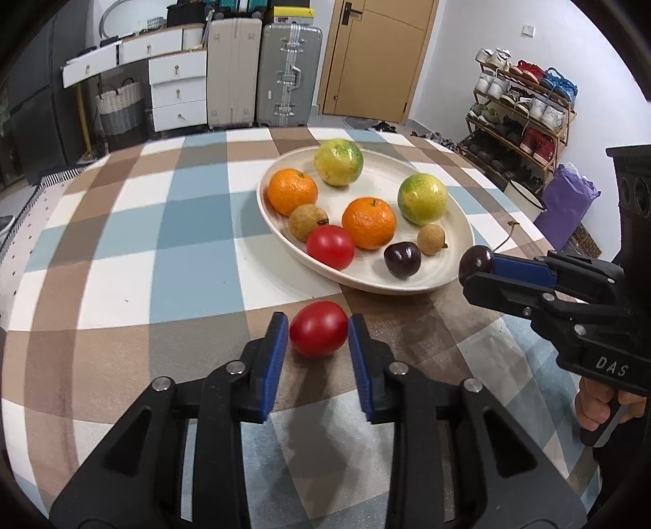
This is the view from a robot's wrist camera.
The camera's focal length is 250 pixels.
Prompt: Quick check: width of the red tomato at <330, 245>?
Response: Close to 40 mm.

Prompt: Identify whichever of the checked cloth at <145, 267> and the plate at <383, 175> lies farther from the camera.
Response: The plate, by depth.

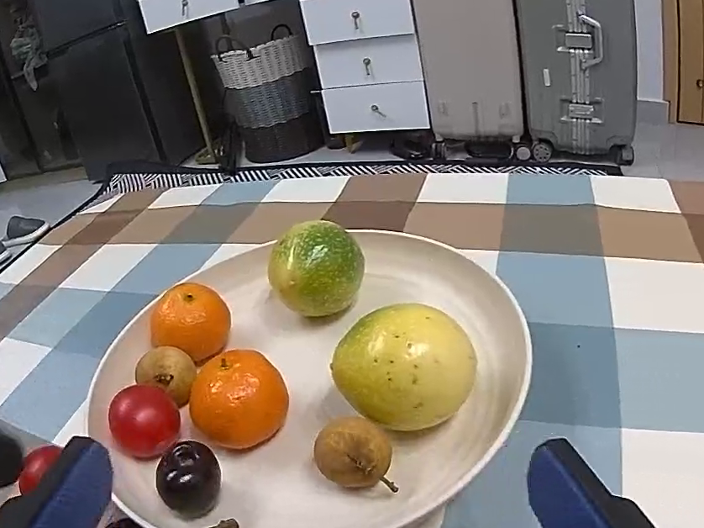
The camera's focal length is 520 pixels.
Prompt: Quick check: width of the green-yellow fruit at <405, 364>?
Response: Close to 56 mm.

